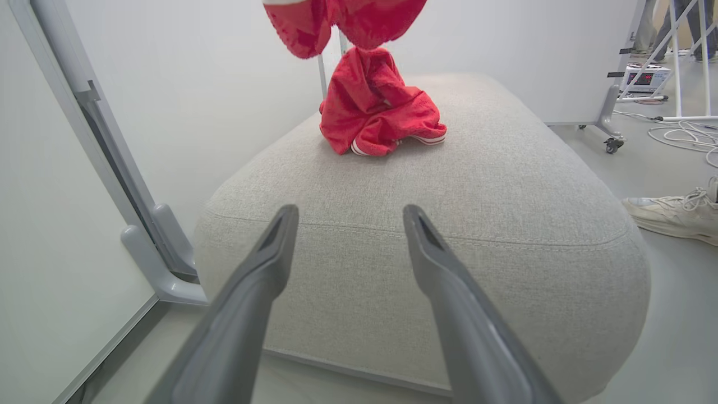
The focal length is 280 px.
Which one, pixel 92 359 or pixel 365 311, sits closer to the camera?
pixel 365 311

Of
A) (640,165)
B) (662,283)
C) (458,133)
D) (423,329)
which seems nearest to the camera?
(423,329)

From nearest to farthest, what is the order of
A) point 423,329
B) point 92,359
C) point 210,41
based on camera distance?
point 423,329, point 92,359, point 210,41

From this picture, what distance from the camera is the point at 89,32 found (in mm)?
426

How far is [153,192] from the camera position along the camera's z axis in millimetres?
561

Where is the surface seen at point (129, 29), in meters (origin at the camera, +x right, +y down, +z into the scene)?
(-0.435, -0.310, 0.491)

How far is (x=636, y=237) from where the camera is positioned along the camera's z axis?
0.245 metres

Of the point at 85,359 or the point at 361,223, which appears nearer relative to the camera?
the point at 361,223

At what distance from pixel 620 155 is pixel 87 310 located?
1.813 meters

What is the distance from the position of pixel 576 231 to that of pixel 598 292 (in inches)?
2.16

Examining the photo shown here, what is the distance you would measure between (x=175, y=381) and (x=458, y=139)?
38.9 centimetres

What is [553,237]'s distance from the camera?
0.244 meters

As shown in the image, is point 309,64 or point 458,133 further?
point 309,64

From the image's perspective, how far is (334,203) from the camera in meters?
0.312

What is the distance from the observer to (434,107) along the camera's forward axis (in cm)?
36.6

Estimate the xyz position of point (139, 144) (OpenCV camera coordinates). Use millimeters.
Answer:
(-434, -96, 526)

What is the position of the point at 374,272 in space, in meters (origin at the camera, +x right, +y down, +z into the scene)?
(0.016, 0.082, 0.280)

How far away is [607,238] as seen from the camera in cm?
23.9

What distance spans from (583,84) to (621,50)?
0.576 feet

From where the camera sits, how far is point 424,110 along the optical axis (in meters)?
0.354

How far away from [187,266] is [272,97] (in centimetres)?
63.2

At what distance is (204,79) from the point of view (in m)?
0.676

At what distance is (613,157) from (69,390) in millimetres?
1815
